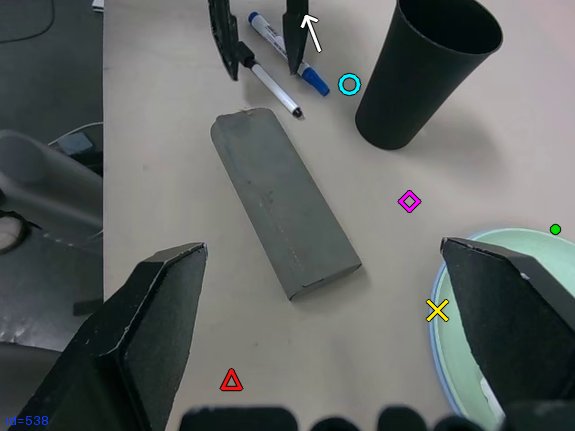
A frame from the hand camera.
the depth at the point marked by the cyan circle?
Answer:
14.3 inches.
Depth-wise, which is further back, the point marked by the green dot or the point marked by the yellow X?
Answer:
The point marked by the green dot.
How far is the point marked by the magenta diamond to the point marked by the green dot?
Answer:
5.8 inches.
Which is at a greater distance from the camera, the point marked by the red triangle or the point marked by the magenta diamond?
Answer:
The point marked by the magenta diamond.
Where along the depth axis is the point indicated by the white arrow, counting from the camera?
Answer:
11.8 inches.
